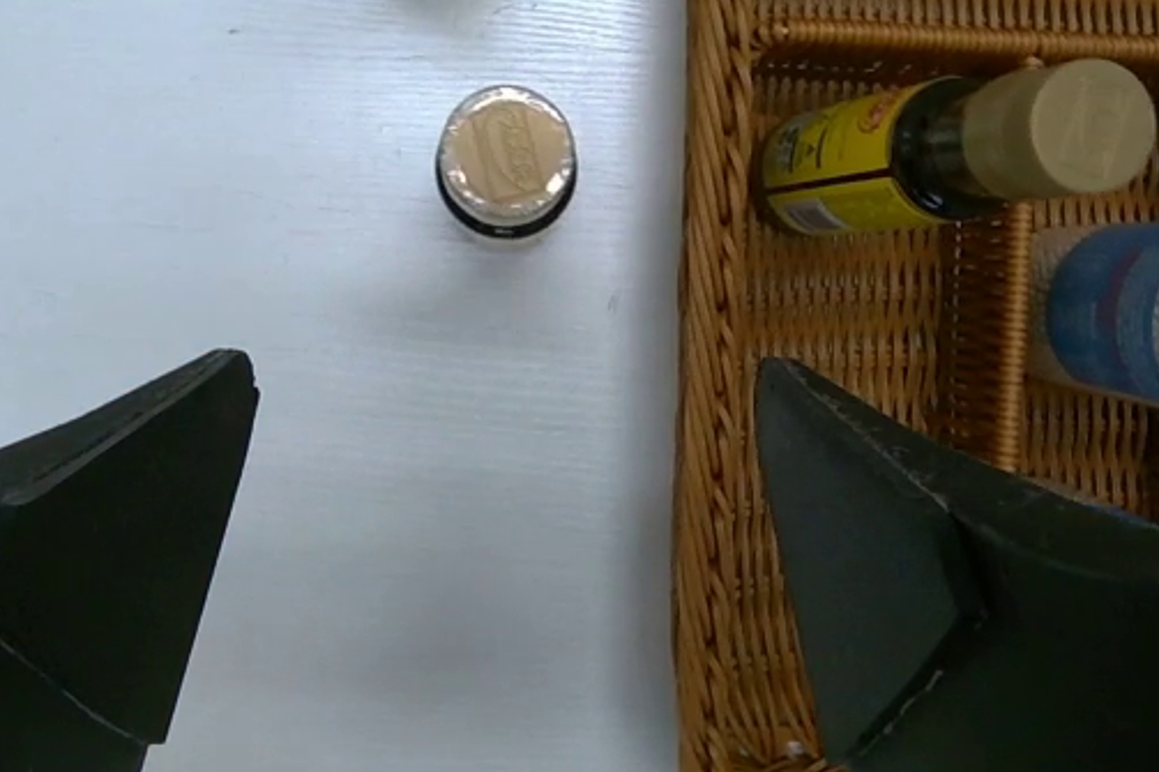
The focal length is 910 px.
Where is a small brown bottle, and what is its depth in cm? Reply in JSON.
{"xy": [941, 150], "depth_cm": 21.4}
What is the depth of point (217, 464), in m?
0.135
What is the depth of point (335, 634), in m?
0.343
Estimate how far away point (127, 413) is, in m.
0.112
